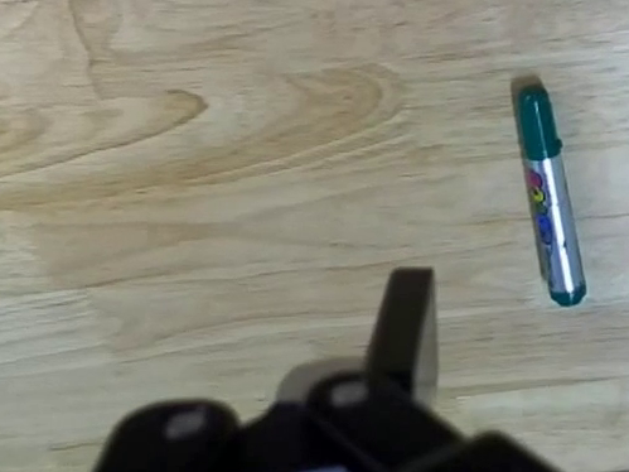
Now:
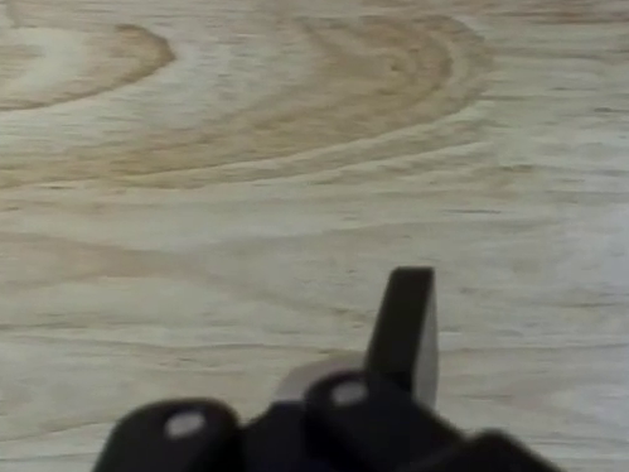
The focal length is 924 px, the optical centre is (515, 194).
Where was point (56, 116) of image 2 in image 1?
[136, 149]
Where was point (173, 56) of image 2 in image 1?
[206, 105]
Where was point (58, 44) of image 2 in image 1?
[131, 106]
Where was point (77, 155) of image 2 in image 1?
[153, 171]
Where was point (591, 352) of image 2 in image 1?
[494, 249]
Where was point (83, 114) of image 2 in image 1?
[153, 146]
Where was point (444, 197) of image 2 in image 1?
[389, 169]
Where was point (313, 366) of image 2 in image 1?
[322, 279]
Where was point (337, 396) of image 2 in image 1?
on the gripper
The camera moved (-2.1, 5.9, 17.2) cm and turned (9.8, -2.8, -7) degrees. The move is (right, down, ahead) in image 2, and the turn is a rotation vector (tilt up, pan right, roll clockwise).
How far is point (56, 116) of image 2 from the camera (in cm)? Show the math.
Match in image 1: (136, 149)
Lens distortion: small
With the camera's turn undone = (136, 149) rotated by (-9.8, 2.8, 7) degrees = (186, 264)
Shift in y = 264 - 116 = 148 px
Pixels from centre = 264 - 194 = 70 px
Depth = (focal length * move down - pixels from centre * move ahead) / shift = (924 * 5.9 - 70 * 17.2) / 148 = (5451.6 - 1204) / 148 = 4247.6 / 148 = 28.7 cm
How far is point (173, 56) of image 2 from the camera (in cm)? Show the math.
Match in image 1: (206, 105)
Lens distortion: small
With the camera's turn undone = (206, 105) rotated by (-9.8, 2.8, 7) degrees = (260, 230)
Shift in y = 230 - 56 = 174 px
Pixels from centre = 230 - 194 = 36 px
Depth = (focal length * move down - pixels from centre * move ahead) / shift = (924 * 5.9 - 36 * 17.2) / 174 = (5451.6 - 619.2) / 174 = 4832.4 / 174 = 27.8 cm
